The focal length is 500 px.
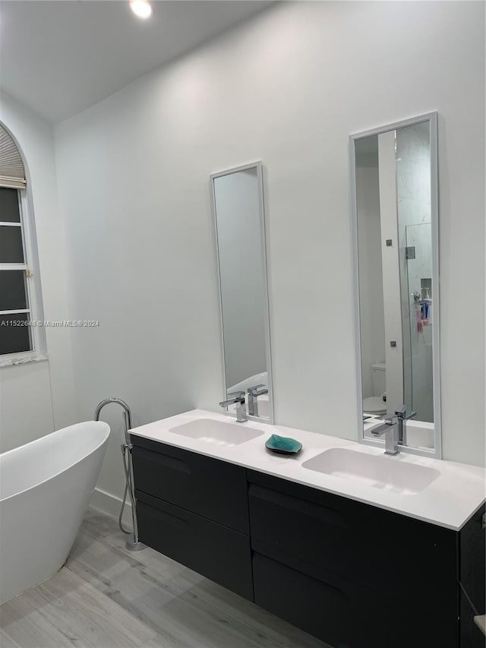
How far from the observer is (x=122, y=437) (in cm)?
337

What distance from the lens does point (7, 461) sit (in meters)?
2.89

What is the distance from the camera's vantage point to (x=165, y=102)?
8.94ft

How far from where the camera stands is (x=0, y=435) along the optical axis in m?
3.33

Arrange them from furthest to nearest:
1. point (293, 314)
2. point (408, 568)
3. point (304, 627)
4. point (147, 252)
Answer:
point (147, 252) → point (293, 314) → point (304, 627) → point (408, 568)

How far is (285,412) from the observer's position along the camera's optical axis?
2.34 meters

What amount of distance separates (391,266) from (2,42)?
247cm

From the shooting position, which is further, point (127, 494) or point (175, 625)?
point (127, 494)

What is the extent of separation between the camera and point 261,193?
2275 millimetres

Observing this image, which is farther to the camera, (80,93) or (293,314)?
(80,93)

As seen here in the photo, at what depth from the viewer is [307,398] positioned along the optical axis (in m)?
2.23

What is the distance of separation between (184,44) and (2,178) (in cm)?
158

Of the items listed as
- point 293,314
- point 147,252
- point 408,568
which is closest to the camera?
point 408,568

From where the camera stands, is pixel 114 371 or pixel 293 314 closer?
pixel 293 314

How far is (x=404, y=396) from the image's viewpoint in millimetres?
1906

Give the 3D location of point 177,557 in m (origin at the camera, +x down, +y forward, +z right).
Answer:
(1.04, 2.25, -0.29)

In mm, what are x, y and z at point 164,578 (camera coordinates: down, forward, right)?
(1346, 2664, -416)

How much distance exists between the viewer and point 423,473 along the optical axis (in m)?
1.76

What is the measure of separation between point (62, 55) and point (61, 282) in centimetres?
148

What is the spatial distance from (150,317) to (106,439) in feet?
2.46

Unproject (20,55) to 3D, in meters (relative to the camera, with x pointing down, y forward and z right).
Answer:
(-1.53, 2.88, -1.27)

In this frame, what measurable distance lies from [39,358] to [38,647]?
1.80 m

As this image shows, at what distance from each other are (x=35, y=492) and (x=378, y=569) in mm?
1703
